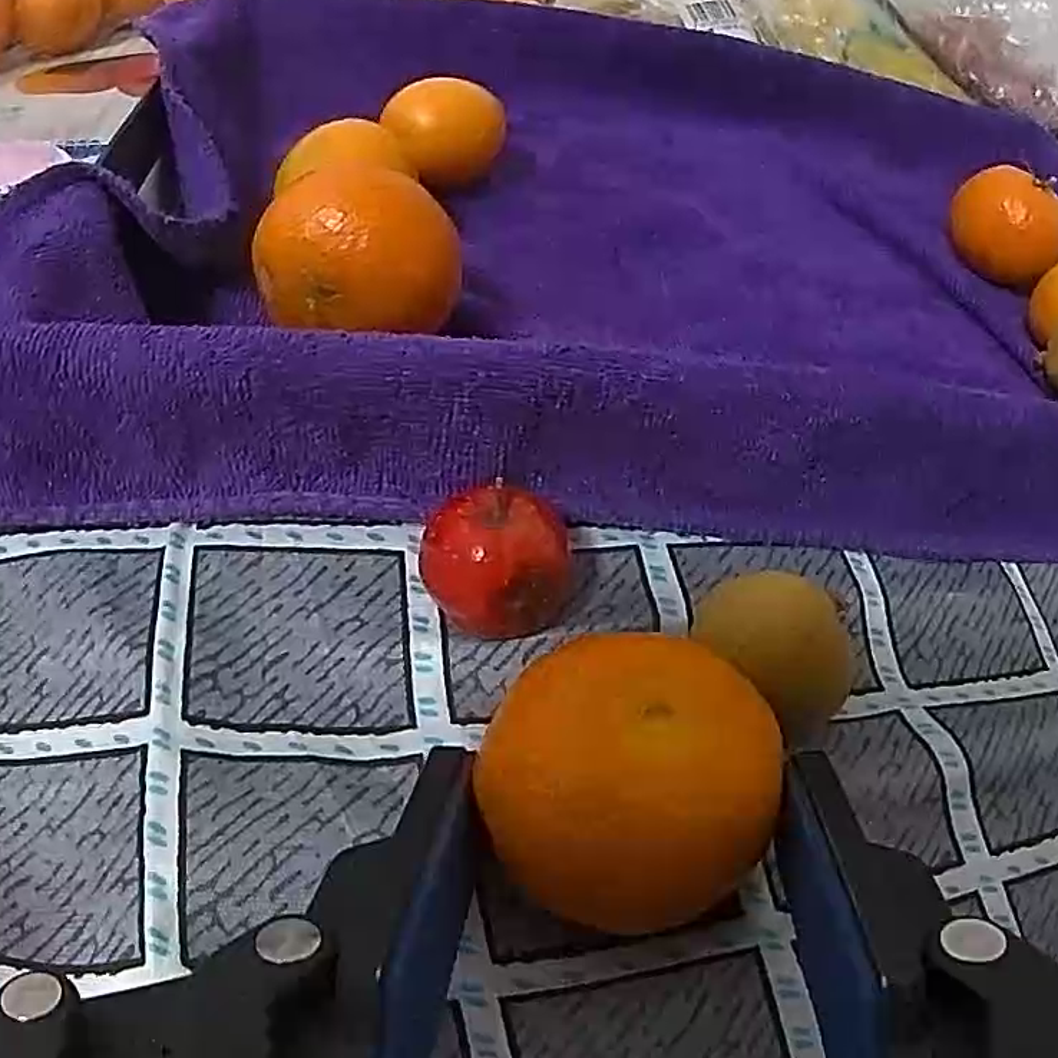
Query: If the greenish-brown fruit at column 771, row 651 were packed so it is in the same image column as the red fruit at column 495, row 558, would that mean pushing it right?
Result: No
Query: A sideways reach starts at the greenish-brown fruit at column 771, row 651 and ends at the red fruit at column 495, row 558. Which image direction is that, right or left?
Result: Left
